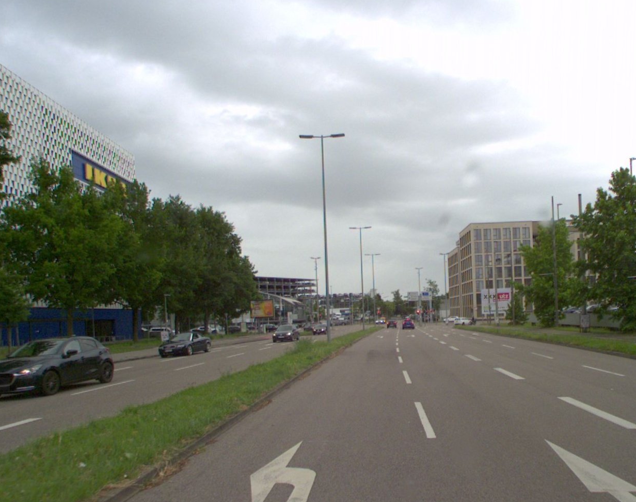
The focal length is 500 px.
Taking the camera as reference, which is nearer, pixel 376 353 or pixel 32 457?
pixel 32 457

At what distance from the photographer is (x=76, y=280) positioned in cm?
4410

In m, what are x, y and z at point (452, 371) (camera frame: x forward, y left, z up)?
(13.72, -3.91, -3.41)

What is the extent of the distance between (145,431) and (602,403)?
7242 mm

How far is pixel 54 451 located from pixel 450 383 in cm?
844

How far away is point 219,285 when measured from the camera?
223ft

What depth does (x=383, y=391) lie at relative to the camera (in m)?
10.1

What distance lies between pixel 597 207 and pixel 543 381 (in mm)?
25296

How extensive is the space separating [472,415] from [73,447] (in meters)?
5.38

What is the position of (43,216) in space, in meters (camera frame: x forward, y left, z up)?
(38.66, 19.24, 2.07)

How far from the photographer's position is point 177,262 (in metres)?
52.2

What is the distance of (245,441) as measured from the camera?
20.6 ft

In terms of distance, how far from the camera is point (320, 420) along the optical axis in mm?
7300

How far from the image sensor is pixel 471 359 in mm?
17326

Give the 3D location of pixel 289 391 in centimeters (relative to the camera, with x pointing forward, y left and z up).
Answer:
(1059, 58, -300)

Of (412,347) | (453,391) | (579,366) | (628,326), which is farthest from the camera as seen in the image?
(628,326)

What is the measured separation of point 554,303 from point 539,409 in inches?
1604

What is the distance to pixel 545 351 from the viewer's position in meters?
20.2

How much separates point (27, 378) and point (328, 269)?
1808 centimetres

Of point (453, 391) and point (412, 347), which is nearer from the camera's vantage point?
point (453, 391)

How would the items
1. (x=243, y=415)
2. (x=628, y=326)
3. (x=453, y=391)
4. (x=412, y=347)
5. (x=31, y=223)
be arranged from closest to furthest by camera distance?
1. (x=243, y=415)
2. (x=453, y=391)
3. (x=412, y=347)
4. (x=628, y=326)
5. (x=31, y=223)

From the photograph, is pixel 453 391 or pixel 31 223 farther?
pixel 31 223

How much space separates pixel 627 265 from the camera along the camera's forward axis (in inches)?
1127
